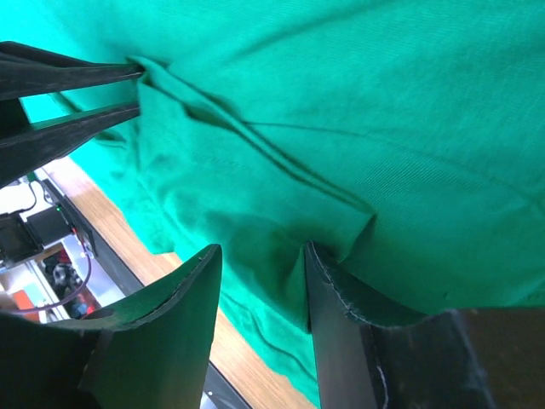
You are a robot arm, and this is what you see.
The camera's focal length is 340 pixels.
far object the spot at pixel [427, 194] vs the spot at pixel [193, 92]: spot at pixel [193, 92]
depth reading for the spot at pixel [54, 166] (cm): 55
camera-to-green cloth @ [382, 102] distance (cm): 10
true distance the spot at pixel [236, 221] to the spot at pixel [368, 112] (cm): 9
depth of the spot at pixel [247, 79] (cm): 13
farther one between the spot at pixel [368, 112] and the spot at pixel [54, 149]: spot at pixel [54, 149]
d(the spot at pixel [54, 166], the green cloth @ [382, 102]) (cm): 60
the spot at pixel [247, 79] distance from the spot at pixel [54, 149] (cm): 11
